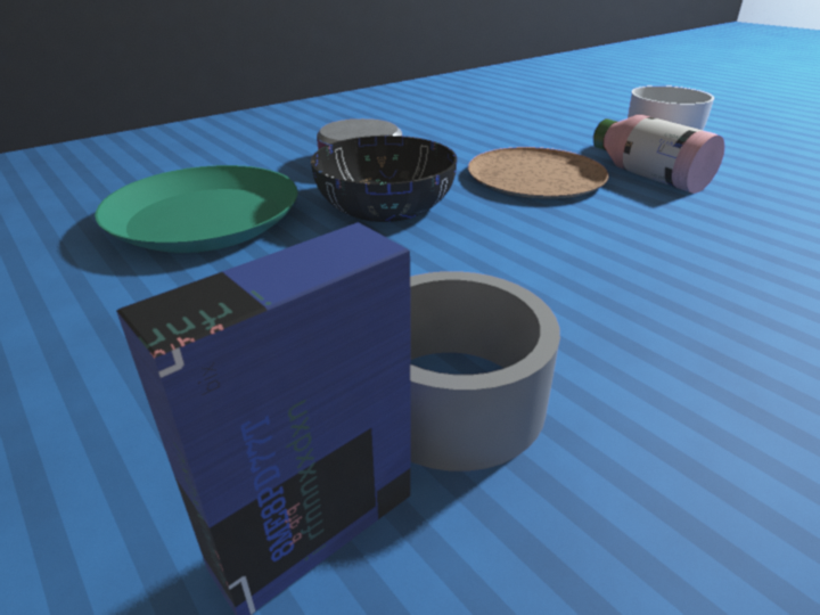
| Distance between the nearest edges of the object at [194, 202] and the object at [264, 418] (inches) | 8.6 |
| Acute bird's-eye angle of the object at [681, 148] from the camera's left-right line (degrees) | 55 |
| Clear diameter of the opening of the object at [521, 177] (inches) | 5.1 |
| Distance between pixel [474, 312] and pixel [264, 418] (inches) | 6.4 |
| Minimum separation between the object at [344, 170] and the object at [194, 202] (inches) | 0.6 |
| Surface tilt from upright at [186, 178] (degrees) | 43 |
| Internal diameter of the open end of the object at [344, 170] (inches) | 4.6 |
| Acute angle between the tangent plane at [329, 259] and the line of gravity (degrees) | 90 |
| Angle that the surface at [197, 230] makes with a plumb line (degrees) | 90 |
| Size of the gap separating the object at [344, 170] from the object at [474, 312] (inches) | 5.7 |
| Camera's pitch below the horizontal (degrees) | 34 |
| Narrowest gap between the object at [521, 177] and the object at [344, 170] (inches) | 1.4 |
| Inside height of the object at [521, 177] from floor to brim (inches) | 0.3 |
